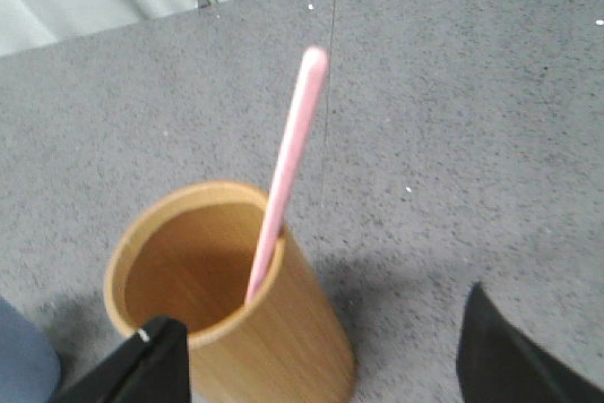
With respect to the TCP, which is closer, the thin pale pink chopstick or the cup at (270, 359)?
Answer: the thin pale pink chopstick
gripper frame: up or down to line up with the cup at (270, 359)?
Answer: down
